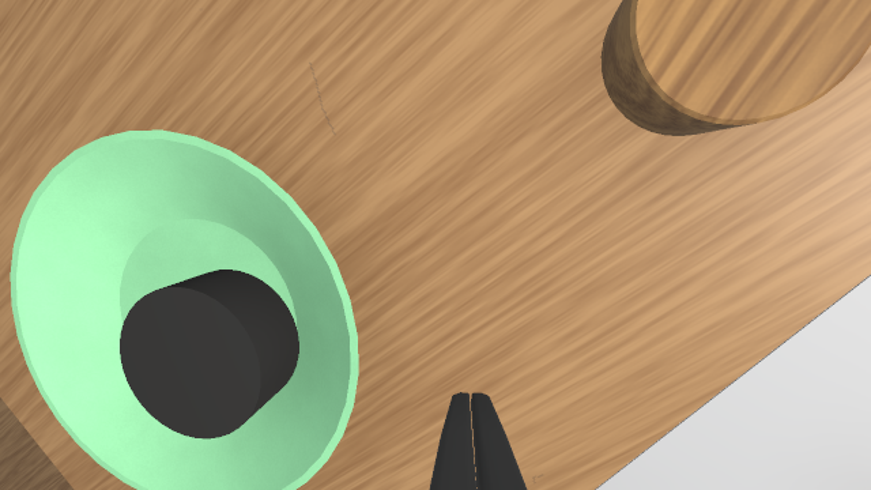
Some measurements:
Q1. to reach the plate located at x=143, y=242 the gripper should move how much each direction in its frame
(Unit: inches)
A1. Move the gripper 5.2 inches to the left, 0.0 inches up and 3.0 inches forward.

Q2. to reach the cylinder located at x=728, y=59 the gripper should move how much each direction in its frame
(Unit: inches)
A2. Move the gripper 2.2 inches to the right, 3.1 inches up and 1.1 inches forward.

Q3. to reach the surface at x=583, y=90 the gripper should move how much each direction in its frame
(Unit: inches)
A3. Move the gripper 1.5 inches to the right, 2.5 inches up and 2.7 inches forward.

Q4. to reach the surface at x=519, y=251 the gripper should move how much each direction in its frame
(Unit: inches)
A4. Move the gripper 0.8 inches to the right, 0.5 inches up and 2.1 inches forward.

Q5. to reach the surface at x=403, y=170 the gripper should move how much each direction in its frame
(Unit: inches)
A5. Move the gripper 0.8 inches to the left, 1.4 inches up and 2.8 inches forward.

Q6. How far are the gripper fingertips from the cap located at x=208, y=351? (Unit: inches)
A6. 3.7 inches.

